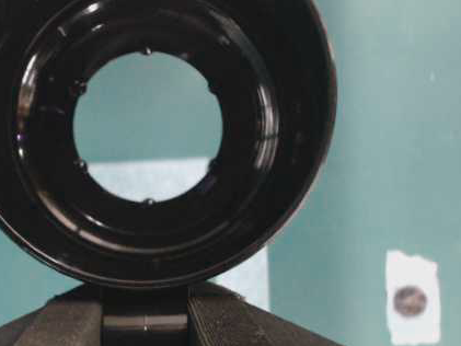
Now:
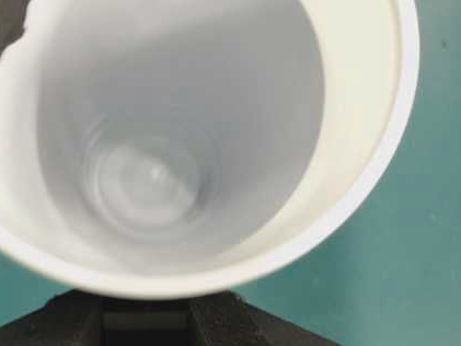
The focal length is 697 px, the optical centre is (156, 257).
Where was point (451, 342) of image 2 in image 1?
[450, 211]
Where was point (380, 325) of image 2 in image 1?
[377, 193]
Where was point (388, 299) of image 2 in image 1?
[386, 166]
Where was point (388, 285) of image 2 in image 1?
[386, 152]
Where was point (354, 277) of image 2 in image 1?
[351, 144]
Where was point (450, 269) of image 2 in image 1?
[450, 137]
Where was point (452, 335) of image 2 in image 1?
[451, 204]
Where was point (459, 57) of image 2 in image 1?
out of view
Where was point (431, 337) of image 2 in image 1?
[430, 206]
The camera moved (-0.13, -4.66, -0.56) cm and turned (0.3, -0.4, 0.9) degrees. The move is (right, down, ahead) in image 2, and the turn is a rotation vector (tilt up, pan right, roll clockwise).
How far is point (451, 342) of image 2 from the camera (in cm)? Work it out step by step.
In image 1: (450, 211)
Lens distortion: small
Without the rotation = (450, 211) rotated by (-0.3, 0.4, -0.9) degrees = (455, 210)
Parallax in y = 210 - 342 = -132 px
Pixels from centre = 210 - 257 = -47 px
Depth = (focal length · move down - pixels from centre · move ahead) / parallax = (697 · (-4.66) - (-47) · (-0.56)) / (-132) = (-3248.02 - 26.32) / (-132) = -3274.34 / (-132) = 24.8 cm
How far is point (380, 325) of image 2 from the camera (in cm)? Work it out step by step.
In image 1: (377, 193)
Lens distortion: small
Without the rotation = (377, 193) rotated by (-0.3, 0.4, -0.9) degrees = (381, 193)
Parallax in y = 193 - 325 = -132 px
Pixels from centre = 193 - 257 = -64 px
Depth = (focal length · move down - pixels from centre · move ahead) / parallax = (697 · (-4.66) - (-64) · (-0.56)) / (-132) = (-3248.02 - 35.84) / (-132) = -3283.86 / (-132) = 24.9 cm
